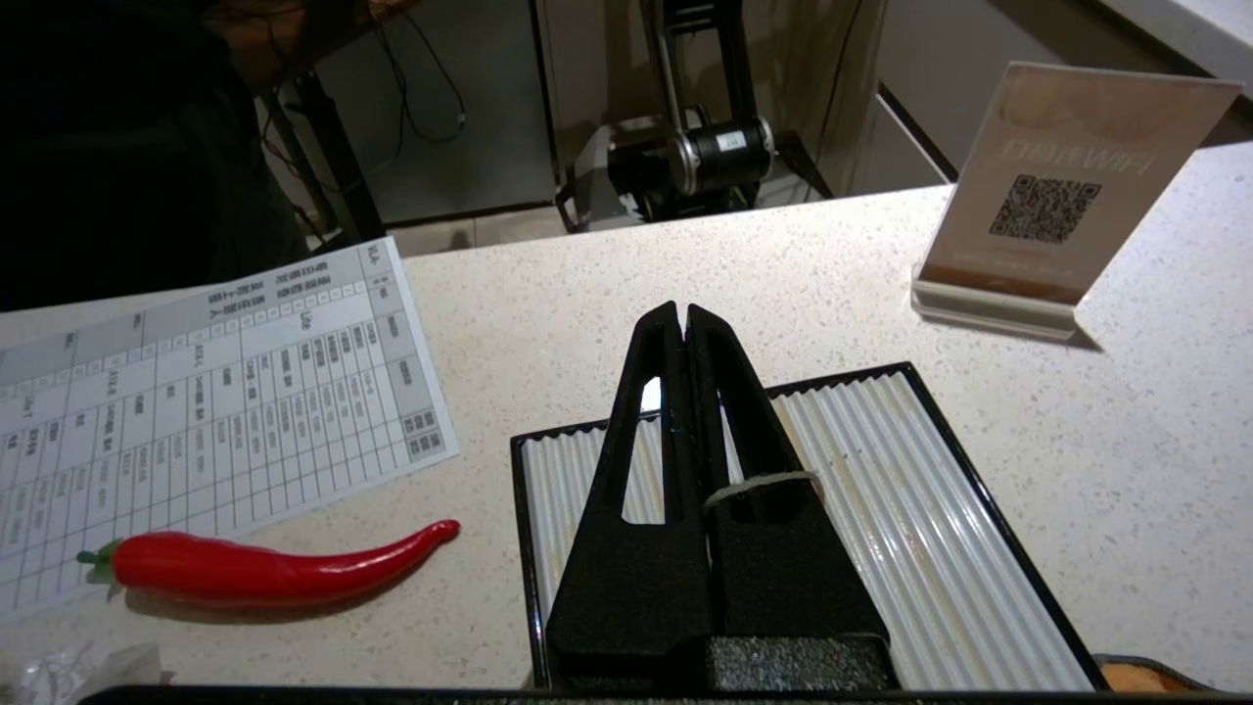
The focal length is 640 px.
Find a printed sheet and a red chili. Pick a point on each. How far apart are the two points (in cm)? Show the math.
Printed sheet: pixel (196, 412), depth ~ 38.0 cm
Red chili: pixel (264, 567), depth ~ 29.8 cm
Difference across the image ~ 11.2 cm
Depth difference = 38.0 - 29.8 = 8.2 cm
Straight-line distance = sqrt(difference across the image**2 + depth difference**2) = sqrt(11.2**2 + 8.2**2) = 13.9 cm
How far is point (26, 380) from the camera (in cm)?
39.3
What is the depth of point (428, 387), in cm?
38.7
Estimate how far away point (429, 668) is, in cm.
28.8
